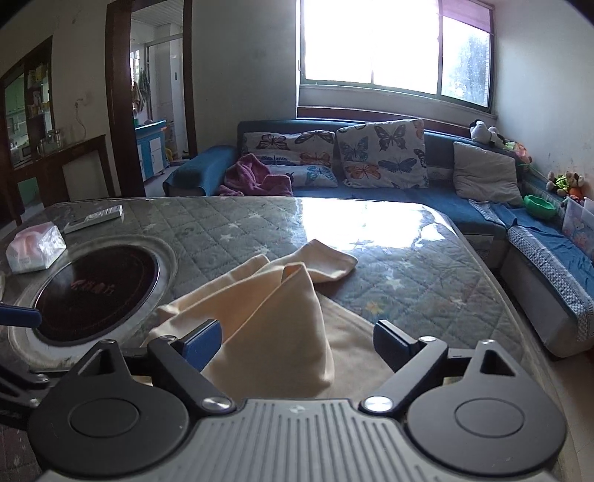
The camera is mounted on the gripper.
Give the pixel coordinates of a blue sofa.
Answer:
(371, 192)
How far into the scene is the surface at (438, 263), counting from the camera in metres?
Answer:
0.38 m.
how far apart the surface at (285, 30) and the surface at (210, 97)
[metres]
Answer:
0.74 m.
